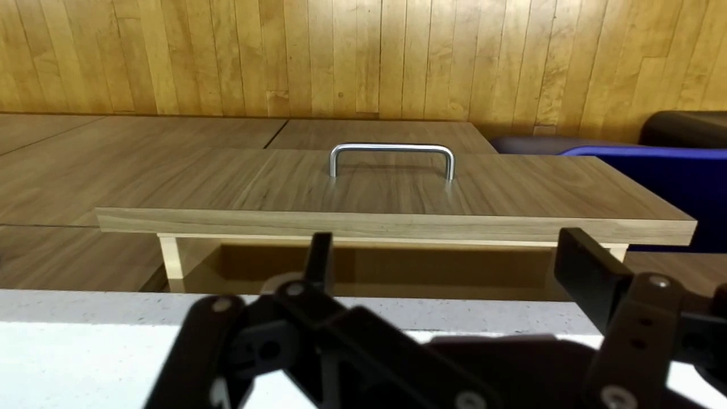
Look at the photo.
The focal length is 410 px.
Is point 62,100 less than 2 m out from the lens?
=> yes
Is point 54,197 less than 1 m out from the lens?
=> yes
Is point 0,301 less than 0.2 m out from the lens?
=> no
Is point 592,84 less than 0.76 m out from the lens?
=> no
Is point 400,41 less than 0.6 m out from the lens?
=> no
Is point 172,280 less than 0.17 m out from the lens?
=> no
